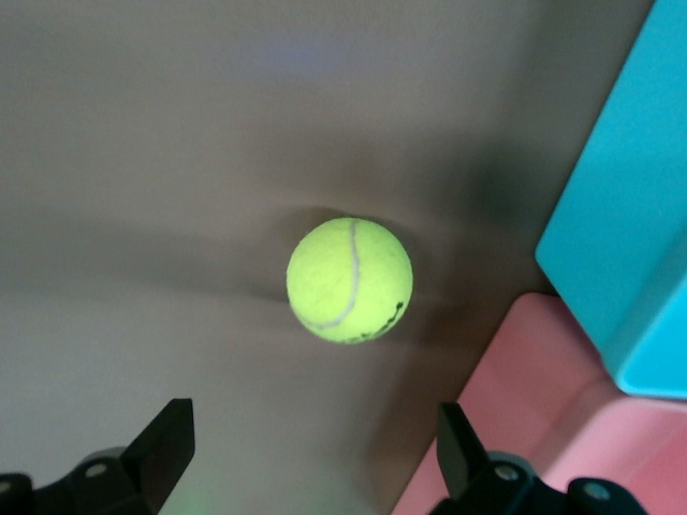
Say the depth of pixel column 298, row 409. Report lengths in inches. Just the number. 11.3
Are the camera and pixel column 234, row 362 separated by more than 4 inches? Yes.
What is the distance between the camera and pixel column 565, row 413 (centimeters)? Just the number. 18.3
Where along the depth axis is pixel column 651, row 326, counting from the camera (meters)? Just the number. 0.145
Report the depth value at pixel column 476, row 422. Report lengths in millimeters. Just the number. 281
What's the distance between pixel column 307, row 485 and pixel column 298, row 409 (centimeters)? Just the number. 8.8
